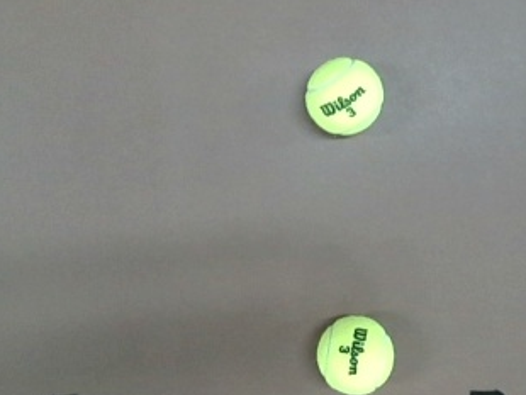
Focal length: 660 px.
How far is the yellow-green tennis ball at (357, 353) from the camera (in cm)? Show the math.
Physical span ≈ 6.7 cm
Edges: (327, 383), (383, 328)
Apparent span = sqrt((383 - 327)^2 + (383 - 328)^2) = 78 px
Distance from the camera = focal length * physical span / apparent span = 660 * 6.7 / 78 = 56.7 cm
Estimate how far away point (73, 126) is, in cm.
61.7
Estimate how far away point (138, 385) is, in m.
0.62
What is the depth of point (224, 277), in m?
0.62
